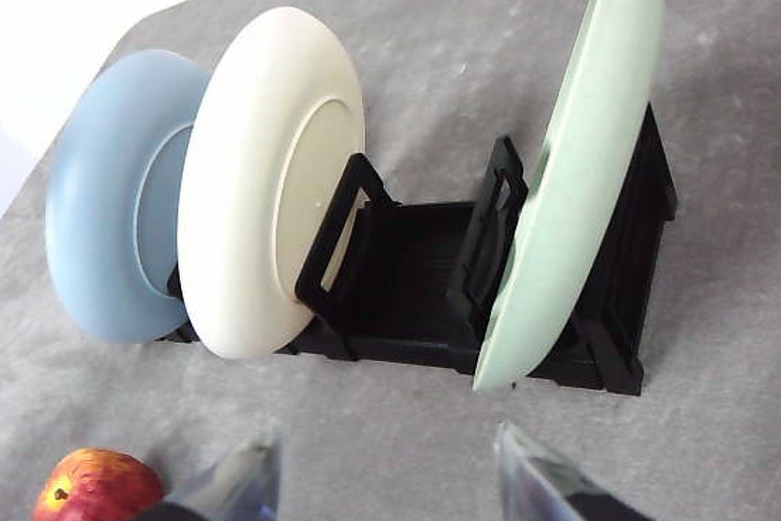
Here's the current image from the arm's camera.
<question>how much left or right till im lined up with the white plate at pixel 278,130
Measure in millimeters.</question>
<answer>left by 53</answer>
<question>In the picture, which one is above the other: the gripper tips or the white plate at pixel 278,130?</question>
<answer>the white plate at pixel 278,130</answer>
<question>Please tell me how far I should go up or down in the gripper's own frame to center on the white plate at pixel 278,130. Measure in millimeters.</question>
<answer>up by 47</answer>
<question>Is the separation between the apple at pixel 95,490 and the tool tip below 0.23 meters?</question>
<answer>no</answer>
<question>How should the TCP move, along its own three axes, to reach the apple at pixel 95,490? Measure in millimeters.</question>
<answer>left by 180, down by 166 and forward by 212</answer>
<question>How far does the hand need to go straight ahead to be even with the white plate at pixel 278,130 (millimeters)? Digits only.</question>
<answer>195</answer>
